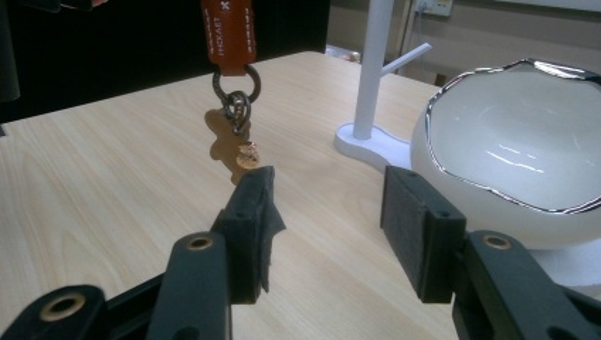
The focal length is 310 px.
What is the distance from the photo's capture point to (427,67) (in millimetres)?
1641

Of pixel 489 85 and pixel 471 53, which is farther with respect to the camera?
pixel 471 53

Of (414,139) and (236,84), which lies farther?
(236,84)

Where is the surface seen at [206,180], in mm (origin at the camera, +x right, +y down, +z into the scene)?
(-87, 10, 287)

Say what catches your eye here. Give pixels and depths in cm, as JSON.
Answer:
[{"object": "orange tag", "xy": [228, 33], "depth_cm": 14.9}]

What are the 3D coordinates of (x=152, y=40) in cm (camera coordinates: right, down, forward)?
(-30.2, -26.5, 62.6)

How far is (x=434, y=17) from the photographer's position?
1.49 m

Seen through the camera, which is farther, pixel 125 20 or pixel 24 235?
pixel 125 20

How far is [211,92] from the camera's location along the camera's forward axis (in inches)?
17.89

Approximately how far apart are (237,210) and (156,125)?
33.7 cm

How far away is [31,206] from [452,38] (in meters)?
1.71

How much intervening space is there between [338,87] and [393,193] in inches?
16.69

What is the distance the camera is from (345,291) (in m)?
0.20

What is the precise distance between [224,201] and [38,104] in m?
0.48

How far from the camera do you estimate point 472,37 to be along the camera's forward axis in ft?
4.73

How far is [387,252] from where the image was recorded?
0.735ft

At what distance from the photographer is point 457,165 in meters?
0.24

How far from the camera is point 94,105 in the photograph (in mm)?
406
